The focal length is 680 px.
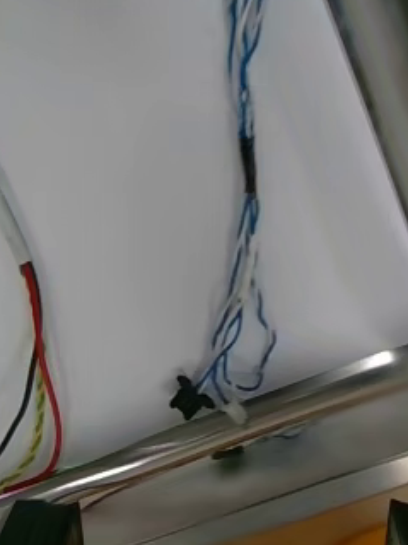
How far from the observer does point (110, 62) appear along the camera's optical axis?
0.611ft

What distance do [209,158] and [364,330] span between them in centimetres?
7.8

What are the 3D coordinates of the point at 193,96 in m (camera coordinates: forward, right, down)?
(0.190, -0.003, -0.051)

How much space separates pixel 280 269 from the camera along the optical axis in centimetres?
21.4

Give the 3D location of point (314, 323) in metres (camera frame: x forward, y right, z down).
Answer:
(0.222, 0.036, 0.016)

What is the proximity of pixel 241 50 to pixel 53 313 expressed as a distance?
0.332 feet

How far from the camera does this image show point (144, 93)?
0.190m

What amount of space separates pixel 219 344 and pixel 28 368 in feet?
0.207

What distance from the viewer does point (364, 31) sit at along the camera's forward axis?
18.3 cm

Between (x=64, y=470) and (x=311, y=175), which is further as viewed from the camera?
(x=64, y=470)

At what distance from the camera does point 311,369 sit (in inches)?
9.04

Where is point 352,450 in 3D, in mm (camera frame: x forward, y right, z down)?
(215, 46, 55)

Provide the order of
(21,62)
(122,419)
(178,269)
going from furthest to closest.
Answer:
1. (122,419)
2. (178,269)
3. (21,62)

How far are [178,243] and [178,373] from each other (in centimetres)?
4.6

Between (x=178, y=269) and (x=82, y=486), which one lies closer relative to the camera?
(x=178, y=269)

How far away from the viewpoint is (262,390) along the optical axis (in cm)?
23.3

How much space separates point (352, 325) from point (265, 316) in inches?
1.14

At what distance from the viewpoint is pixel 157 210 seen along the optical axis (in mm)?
205

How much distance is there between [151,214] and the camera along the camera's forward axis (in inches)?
8.09

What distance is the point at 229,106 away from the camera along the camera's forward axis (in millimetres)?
191

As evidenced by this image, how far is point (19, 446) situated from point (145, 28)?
148 millimetres

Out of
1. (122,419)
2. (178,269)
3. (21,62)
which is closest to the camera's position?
(21,62)

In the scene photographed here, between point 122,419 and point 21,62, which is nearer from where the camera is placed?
point 21,62
